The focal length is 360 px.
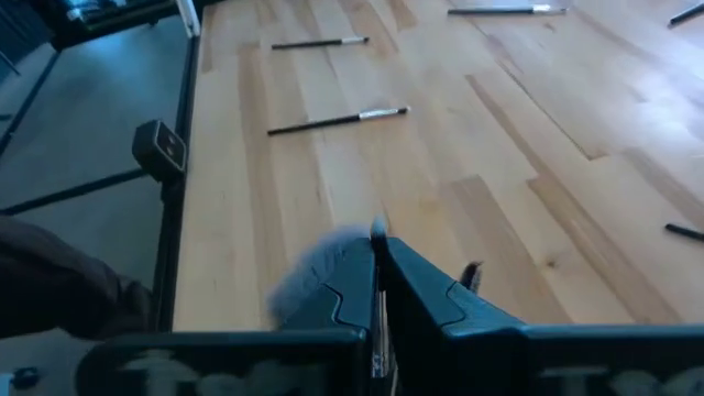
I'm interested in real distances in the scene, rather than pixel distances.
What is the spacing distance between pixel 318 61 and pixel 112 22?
460 millimetres

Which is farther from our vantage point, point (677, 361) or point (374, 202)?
point (374, 202)

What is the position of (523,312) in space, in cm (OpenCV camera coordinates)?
(11.5, 7.8, 23.7)

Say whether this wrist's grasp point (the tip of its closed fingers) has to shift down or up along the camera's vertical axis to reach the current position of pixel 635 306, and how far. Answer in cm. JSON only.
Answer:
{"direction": "down", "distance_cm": 5.2}

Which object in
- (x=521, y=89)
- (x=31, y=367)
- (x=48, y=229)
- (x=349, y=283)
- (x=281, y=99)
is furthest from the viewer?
(x=48, y=229)

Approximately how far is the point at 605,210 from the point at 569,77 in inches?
6.52

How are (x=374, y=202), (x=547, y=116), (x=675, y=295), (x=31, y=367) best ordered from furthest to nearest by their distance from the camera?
(x=31, y=367) > (x=547, y=116) > (x=374, y=202) > (x=675, y=295)

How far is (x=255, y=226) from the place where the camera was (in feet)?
1.059

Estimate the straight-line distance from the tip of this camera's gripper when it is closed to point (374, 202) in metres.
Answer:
0.206

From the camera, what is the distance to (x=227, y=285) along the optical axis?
291mm

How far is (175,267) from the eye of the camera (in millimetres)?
311

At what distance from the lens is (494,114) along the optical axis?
35.1 cm

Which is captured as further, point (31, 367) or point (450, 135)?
point (31, 367)

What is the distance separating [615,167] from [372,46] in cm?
31.1

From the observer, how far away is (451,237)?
28.0cm

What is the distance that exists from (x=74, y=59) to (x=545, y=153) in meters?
3.378

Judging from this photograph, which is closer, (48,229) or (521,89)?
(521,89)

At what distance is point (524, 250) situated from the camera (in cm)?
26.3

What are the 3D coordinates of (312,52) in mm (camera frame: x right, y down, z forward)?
(-50, -195, 486)

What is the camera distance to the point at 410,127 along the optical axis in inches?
14.27

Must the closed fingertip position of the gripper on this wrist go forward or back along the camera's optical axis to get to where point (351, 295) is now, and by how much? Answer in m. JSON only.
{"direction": "back", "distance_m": 0.040}

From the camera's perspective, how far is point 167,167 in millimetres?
355

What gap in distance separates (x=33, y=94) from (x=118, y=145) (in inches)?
46.81

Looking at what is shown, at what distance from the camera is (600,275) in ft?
0.792

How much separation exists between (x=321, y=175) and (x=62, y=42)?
0.645 metres

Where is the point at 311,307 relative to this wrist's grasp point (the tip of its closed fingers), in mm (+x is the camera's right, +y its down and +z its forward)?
(-17, 1, -45)

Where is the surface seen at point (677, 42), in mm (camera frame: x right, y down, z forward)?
(337, -157, 365)
